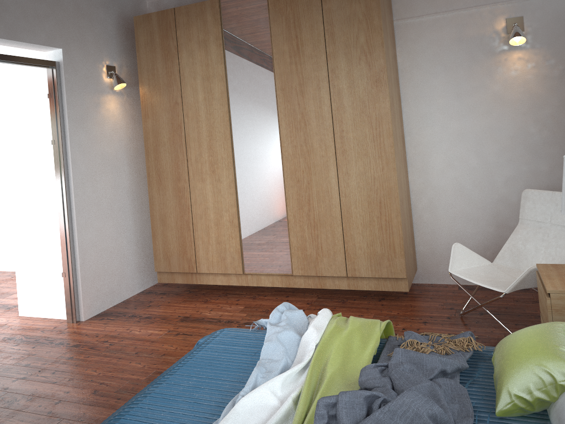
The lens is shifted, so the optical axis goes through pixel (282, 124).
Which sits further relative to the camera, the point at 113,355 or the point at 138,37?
the point at 138,37

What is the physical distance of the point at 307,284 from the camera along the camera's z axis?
3.78 m

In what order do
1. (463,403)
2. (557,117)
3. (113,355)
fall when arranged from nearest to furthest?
(463,403) < (113,355) < (557,117)

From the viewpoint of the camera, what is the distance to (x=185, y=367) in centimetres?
223

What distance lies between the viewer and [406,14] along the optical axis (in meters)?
4.02

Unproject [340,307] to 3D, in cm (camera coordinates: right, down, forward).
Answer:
(44, 138, 363)

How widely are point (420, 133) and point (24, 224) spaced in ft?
11.2

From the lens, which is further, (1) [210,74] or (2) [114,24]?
(2) [114,24]

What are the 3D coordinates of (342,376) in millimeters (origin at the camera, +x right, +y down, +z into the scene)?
(234, 983, 1878)

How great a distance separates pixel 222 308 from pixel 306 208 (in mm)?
1057

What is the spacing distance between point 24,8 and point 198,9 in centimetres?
131

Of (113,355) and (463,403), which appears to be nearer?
(463,403)

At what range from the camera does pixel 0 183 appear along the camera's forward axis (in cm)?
583

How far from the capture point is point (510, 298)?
349 centimetres

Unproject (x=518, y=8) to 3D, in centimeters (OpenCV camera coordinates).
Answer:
(182, -90, 371)

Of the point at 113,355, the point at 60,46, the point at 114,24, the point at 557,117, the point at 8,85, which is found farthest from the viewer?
the point at 114,24

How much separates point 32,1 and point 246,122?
187 cm

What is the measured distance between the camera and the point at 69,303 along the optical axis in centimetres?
382

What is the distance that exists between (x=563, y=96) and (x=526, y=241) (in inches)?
45.1

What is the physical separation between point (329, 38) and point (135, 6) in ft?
7.26

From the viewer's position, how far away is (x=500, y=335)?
115 inches

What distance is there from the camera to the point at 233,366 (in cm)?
219

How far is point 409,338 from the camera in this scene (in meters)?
2.10
